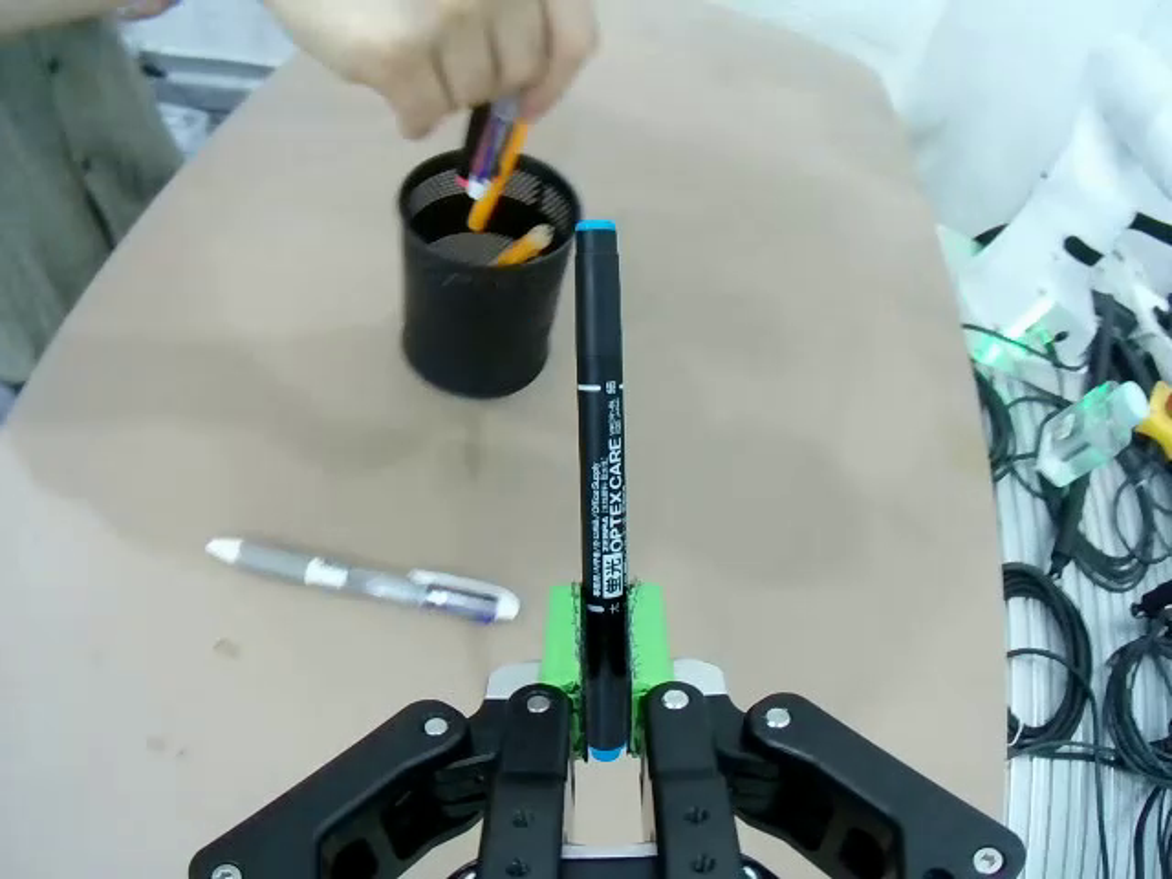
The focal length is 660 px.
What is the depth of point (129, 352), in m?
0.309
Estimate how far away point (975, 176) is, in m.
1.527
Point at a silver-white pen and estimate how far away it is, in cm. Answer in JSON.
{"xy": [486, 603], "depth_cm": 28.3}
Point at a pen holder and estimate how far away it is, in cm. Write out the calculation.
Pixel: (478, 319)
Endpoints: (405, 274), (563, 274)
Span in the image = 563 − 405 = 158 px
Physical span ≈ 7.0 cm
Depth = focal length × physical span ÷ span in the image = 660 × 7.0 ÷ 158 = 29.2 cm
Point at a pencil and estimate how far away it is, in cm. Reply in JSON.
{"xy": [539, 237], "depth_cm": 28.5}
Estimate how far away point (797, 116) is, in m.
0.564
